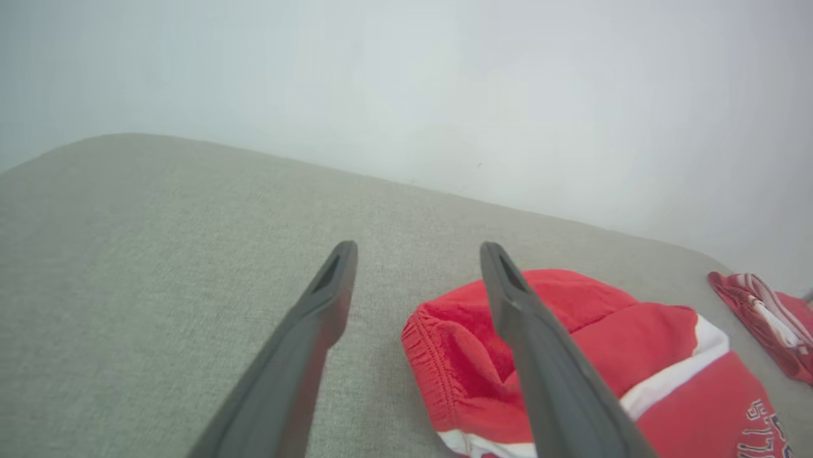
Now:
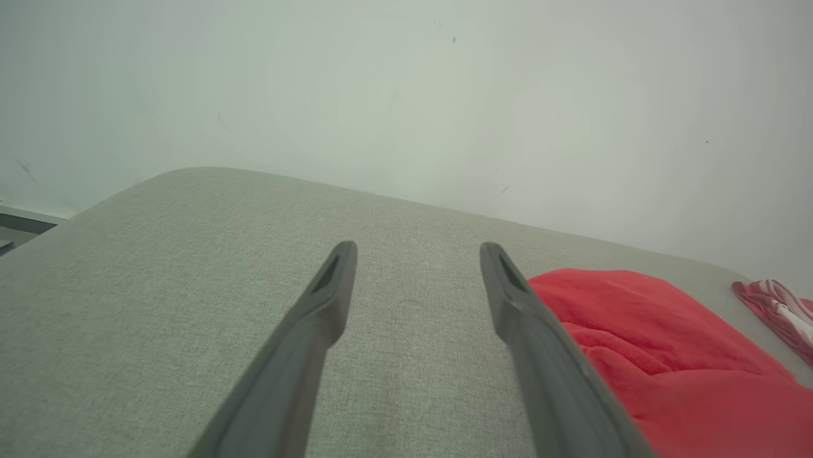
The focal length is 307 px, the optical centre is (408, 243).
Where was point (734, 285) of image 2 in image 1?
[711, 275]
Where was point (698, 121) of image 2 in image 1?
[691, 95]
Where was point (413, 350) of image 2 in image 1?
[352, 380]
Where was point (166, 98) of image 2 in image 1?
[84, 46]
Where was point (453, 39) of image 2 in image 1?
out of view
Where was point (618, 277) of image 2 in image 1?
[598, 283]
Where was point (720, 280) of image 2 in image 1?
[697, 270]
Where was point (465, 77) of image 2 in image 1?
[441, 30]
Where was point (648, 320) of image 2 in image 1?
[628, 337]
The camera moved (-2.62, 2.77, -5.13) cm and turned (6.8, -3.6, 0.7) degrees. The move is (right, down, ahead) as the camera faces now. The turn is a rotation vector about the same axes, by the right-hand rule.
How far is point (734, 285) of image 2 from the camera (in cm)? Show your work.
Match in image 1: (711, 275)
Lens distortion: too large to triangulate
Depth ≈ 46.4 cm
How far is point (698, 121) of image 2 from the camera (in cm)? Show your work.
Match in image 1: (691, 95)
Lens distortion: too large to triangulate
Depth ≈ 59.9 cm
